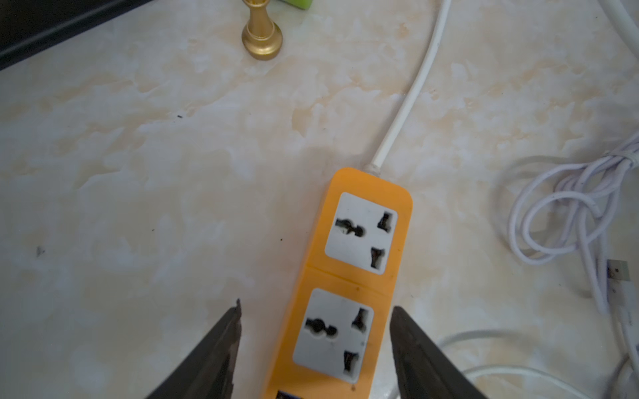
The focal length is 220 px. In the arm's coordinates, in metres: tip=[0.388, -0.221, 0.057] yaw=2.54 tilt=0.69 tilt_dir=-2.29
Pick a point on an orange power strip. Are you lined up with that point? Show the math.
Orange power strip: pixel (329, 341)
Spot straight below the gripper: (313, 310)
Offset right in the image ≈ 0.008 m
Offset up in the image ≈ -0.014 m
Image right, in the arm's axes = (cos(yaw), sin(yaw)) = (cos(2.54), sin(2.54)) = (-0.824, 0.566)
Image up, in the arm's axes = (-sin(yaw), cos(yaw)) = (-0.566, -0.824)
Move = offset right × image right + offset up × image up = 0.008 × (-0.824, 0.566) + (-0.014) × (-0.566, -0.824) = (0.001, 0.016) m
Goal = tip + move = (0.388, -0.221) + (0.001, 0.016) = (0.389, -0.205) m
Distance to move = √(0.001² + 0.016²) = 0.016 m
Lined up (within 0.02 m)? 0.016 < 0.02, so yes
